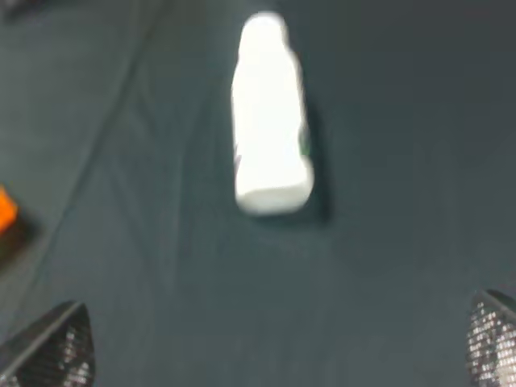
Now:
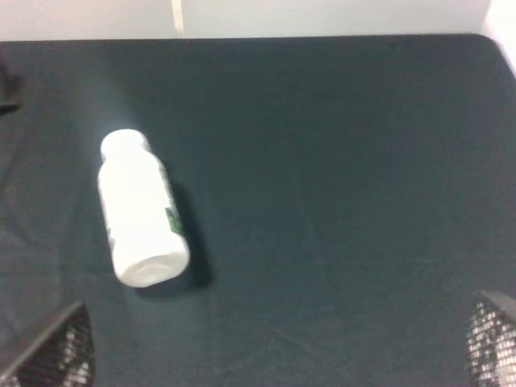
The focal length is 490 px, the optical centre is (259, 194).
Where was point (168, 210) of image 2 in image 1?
[299, 130]
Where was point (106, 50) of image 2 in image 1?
out of view
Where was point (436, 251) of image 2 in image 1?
out of view
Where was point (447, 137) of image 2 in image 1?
out of view
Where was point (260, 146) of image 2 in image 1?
[412, 65]
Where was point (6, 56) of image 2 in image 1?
out of view
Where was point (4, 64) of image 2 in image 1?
out of view
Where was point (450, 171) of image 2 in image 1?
out of view
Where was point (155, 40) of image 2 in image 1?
out of view
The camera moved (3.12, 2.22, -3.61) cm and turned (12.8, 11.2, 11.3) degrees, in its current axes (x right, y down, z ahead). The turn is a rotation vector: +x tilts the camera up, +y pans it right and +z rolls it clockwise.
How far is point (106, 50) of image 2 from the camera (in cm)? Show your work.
Match in image 1: out of view, so can't triangulate
Depth by eye ≈ 63.2 cm
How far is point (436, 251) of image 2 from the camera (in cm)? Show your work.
Match in image 1: out of view, so can't triangulate
Depth by eye ≈ 43.5 cm
